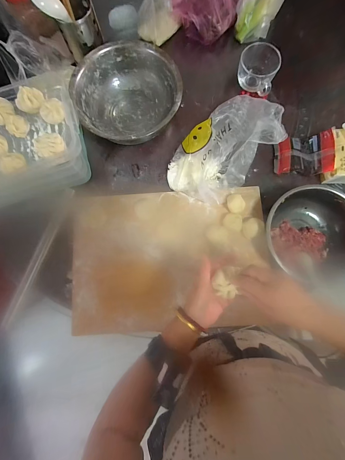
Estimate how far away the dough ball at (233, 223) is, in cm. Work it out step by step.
Opposite edges: (222, 222), (242, 222)
Real size ≈ 5.1 cm
Size in the image = 242 - 222 = 20 px
Focal length ≈ 210 px
Depth = focal length * real size / size in the image = 210 * 5.1 / 20 = 53.5 cm
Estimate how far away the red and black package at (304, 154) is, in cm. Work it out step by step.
Opposite edges: (273, 160), (335, 150)
Real size ≈ 17.0 cm
Size in the image = sqrt((335 - 273)^2 + (160 - 150)^2) = 63 px
Depth = focal length * real size / size in the image = 210 * 17.0 / 63 = 56.7 cm
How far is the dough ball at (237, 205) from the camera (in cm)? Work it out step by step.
Opposite edges: (235, 193), (235, 213)
Real size ≈ 5.1 cm
Size in the image = 213 - 193 = 20 px
Depth = focal length * real size / size in the image = 210 * 5.1 / 20 = 53.5 cm
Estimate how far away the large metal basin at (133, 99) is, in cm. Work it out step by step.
Opposite edges: (69, 92), (182, 92)
Real size ≈ 31.7 cm
Size in the image = 182 - 69 = 113 px
Depth = focal length * real size / size in the image = 210 * 31.7 / 113 = 58.9 cm
